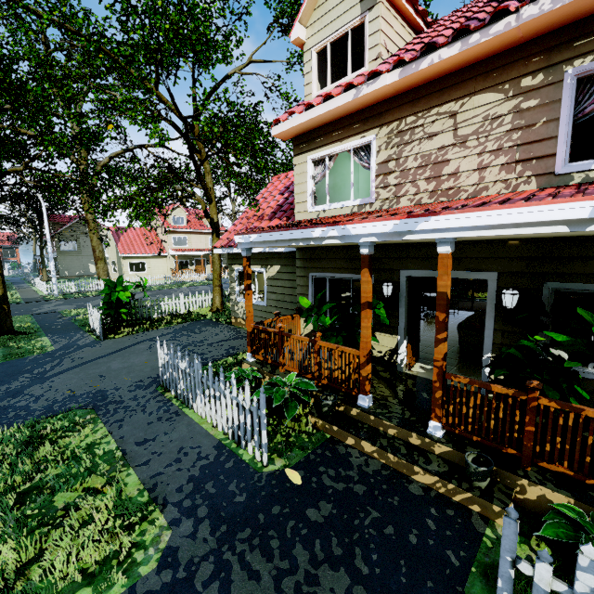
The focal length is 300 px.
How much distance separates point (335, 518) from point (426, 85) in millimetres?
7109

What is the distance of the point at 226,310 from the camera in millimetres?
15211

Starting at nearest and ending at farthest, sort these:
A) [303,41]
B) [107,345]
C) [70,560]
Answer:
[70,560], [303,41], [107,345]

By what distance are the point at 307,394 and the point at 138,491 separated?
9.56 ft

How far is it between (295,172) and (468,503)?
7675mm

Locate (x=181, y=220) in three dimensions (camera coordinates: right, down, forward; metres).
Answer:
(-14.65, -9.71, 37.66)

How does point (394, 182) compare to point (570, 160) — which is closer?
point (394, 182)

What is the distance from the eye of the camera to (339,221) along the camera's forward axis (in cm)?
518

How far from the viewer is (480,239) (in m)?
5.07

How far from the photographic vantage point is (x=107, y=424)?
5613mm

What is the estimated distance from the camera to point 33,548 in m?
3.29

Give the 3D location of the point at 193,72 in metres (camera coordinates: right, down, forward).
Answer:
(-4.62, -10.02, 13.27)

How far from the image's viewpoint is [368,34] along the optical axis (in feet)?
20.2

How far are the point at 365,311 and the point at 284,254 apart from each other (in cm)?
567

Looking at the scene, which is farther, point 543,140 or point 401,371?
point 401,371

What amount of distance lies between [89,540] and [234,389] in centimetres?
233

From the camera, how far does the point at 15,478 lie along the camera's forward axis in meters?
4.21

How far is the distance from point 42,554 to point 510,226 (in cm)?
624

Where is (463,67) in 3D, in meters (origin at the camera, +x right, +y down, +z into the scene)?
(2.84, -3.92, 5.07)

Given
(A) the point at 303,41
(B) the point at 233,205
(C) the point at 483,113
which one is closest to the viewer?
(C) the point at 483,113

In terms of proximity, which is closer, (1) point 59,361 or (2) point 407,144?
(2) point 407,144

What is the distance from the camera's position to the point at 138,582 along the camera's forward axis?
2.90 meters

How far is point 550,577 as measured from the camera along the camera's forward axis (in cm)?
206
